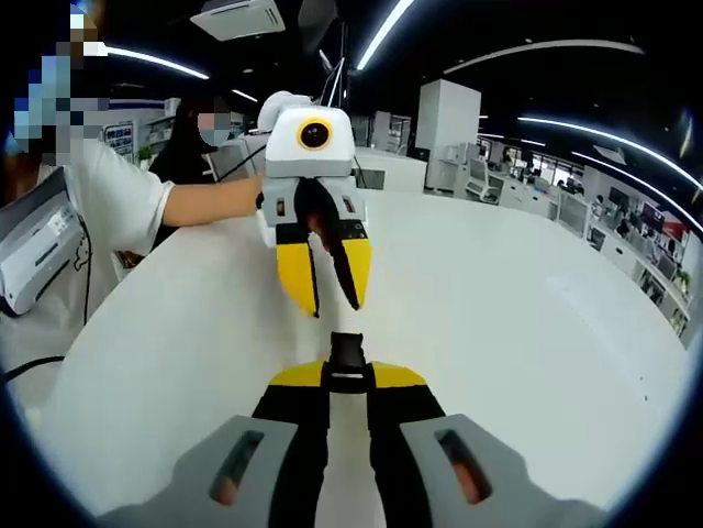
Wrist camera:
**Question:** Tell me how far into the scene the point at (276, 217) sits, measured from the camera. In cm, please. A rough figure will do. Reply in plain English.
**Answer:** The depth of the point at (276, 217) is 18 centimeters.

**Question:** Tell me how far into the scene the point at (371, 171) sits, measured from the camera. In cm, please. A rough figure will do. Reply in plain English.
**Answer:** The depth of the point at (371, 171) is 197 centimeters.

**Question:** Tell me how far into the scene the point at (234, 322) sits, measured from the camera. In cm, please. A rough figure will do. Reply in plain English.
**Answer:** The depth of the point at (234, 322) is 17 centimeters.

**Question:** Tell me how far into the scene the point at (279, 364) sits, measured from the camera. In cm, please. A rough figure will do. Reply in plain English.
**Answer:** The depth of the point at (279, 364) is 14 centimeters.

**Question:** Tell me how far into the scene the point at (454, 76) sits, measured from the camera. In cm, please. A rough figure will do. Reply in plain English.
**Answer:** The depth of the point at (454, 76) is 325 centimeters.

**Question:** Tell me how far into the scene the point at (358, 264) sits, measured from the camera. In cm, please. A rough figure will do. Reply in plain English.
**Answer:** The depth of the point at (358, 264) is 17 centimeters.

